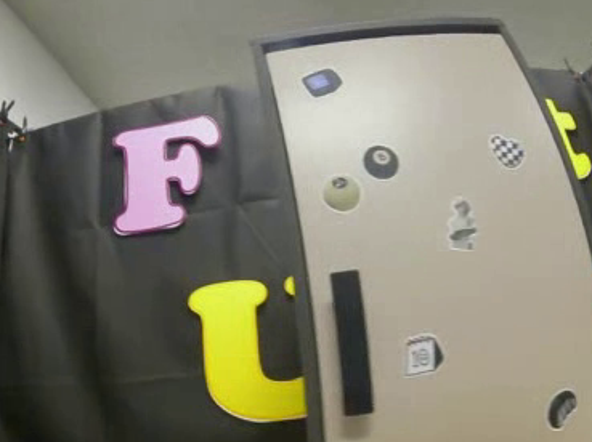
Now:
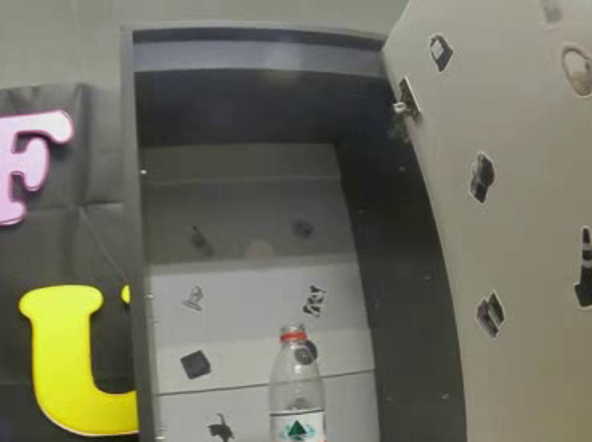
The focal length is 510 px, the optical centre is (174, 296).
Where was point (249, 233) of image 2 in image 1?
hidden
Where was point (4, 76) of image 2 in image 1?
[142, 87]
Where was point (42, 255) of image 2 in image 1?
[206, 254]
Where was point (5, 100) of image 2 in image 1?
[149, 110]
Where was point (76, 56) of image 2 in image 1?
[208, 63]
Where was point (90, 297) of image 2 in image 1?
[255, 290]
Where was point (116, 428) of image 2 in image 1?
[285, 413]
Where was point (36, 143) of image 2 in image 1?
[186, 149]
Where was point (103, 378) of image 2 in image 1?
[271, 367]
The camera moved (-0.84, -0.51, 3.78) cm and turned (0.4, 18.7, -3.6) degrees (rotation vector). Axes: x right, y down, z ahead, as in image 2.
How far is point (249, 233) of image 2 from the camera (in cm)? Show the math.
Match in image 1: hidden, so can't triangulate
Depth by eye: about 81.0 cm
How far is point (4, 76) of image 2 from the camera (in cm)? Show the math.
Match in image 1: (142, 87)
Lens distortion: too large to triangulate
Depth by eye: about 269.6 cm
